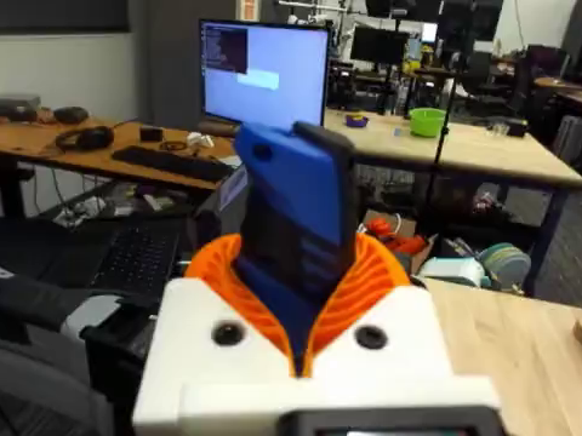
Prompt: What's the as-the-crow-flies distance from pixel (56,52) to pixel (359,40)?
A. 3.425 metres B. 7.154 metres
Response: A

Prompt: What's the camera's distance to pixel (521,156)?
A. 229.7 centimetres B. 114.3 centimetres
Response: A

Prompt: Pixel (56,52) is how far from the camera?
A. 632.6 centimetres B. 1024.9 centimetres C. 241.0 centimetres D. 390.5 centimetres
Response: C

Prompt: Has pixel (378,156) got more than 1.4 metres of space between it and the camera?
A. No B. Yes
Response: B

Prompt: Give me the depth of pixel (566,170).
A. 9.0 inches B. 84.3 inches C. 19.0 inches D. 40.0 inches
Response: B

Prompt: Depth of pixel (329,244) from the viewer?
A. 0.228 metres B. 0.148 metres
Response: B

